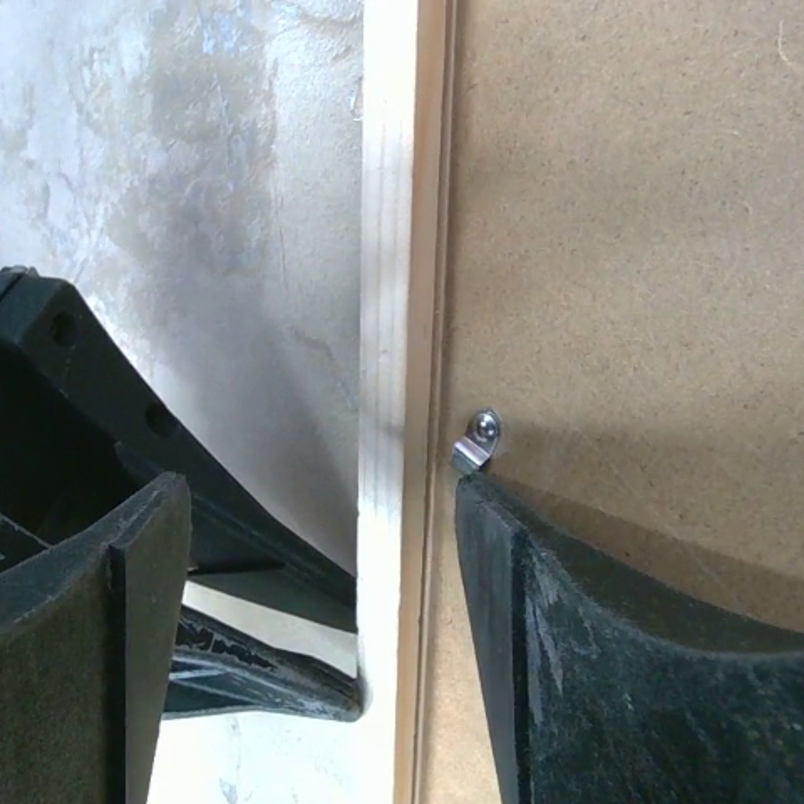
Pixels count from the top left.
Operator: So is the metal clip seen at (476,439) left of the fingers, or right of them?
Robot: right
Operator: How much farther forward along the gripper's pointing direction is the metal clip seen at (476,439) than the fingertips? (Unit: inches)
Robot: 0.3 inches
